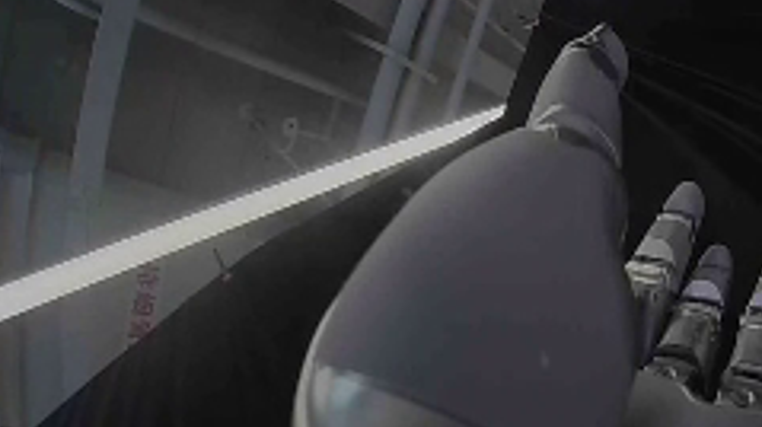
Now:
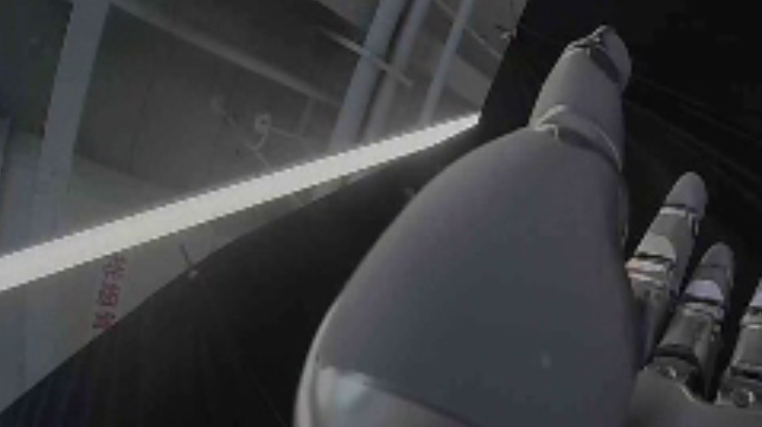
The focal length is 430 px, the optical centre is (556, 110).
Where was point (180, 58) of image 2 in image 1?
[205, 69]
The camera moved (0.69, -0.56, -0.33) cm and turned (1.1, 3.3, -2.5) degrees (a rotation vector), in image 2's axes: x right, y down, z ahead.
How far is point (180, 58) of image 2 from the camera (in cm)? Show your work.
Match in image 1: (205, 69)
Lens distortion: too large to triangulate
Depth ≈ 176.8 cm
